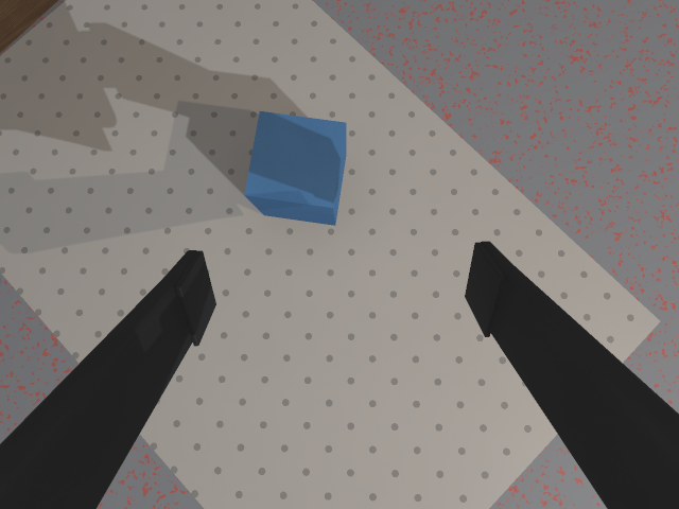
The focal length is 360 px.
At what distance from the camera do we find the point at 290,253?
0.225 m

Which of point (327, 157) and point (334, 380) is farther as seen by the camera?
point (334, 380)

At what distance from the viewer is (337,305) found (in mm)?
221

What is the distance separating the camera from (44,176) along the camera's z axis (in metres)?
0.234

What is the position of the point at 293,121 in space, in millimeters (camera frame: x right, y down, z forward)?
(-24, -69, 188)

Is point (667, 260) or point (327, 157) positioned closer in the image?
point (327, 157)

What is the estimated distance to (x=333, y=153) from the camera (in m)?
0.185

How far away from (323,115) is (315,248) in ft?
0.286

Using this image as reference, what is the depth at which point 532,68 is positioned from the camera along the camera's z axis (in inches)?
9.34

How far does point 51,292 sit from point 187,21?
19.6 cm

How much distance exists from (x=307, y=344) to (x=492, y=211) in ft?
0.460

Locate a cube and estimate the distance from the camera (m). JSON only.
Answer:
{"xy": [297, 168], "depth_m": 0.185}

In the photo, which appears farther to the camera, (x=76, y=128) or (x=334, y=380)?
(x=76, y=128)

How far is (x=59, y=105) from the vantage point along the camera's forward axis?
0.785 feet

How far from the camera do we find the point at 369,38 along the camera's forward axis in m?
0.242

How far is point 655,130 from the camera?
0.757 feet

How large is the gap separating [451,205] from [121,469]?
0.252 meters

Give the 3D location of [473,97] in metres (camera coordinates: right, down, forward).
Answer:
(0.087, -0.102, 0.235)
